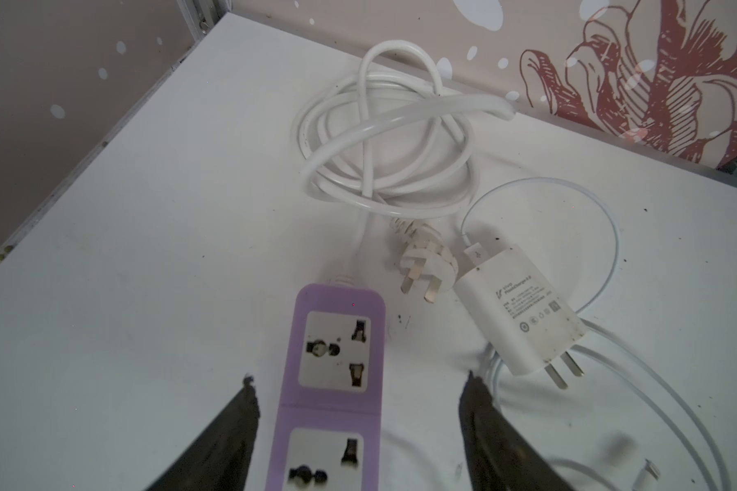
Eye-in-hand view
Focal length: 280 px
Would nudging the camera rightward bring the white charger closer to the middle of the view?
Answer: yes
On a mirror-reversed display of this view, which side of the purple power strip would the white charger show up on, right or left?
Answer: left
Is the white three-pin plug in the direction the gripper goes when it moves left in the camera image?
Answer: no
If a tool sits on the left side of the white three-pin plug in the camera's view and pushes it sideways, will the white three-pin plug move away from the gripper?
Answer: yes
